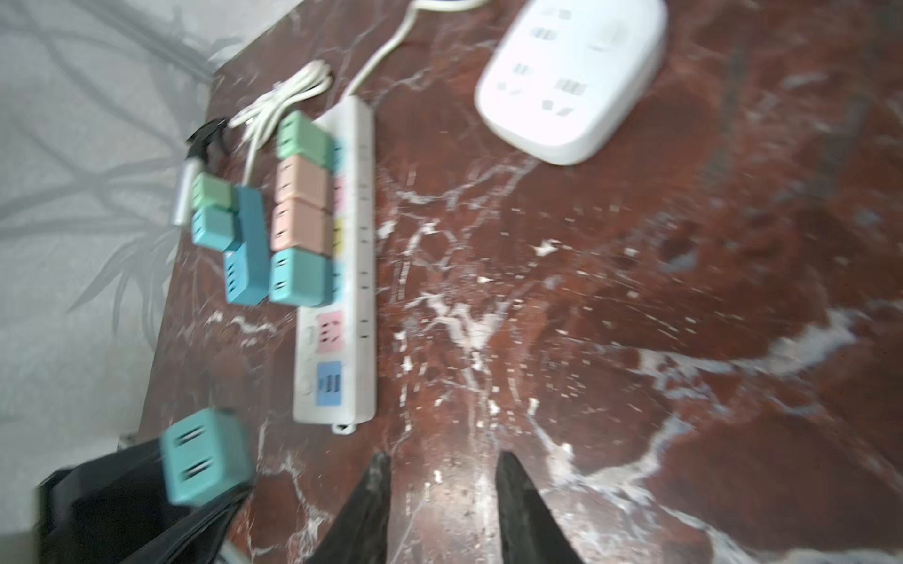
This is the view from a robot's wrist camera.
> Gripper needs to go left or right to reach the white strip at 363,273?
Left
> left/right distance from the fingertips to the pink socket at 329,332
9.6 cm to the left
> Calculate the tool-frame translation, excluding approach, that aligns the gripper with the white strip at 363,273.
6.7 cm to the left, 3.7 cm down
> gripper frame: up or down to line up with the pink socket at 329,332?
Down
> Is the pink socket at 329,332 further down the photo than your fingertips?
No
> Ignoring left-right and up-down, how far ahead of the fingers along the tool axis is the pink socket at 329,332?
17.8 cm
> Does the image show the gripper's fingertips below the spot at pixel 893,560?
No
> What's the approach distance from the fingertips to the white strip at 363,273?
20.8 cm
